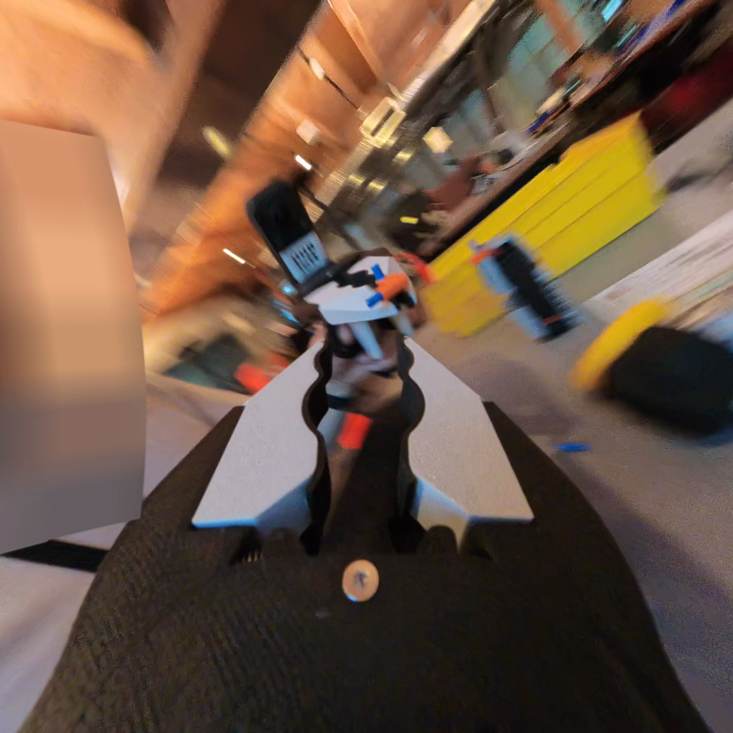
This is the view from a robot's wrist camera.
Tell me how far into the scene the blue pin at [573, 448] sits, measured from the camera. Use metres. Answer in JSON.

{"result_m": 0.2}

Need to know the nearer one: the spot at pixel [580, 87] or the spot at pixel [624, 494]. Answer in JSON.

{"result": "spot at pixel [624, 494]"}

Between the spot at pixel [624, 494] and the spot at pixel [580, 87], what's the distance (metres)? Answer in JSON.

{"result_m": 5.7}

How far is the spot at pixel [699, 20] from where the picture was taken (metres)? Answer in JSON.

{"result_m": 1.9}

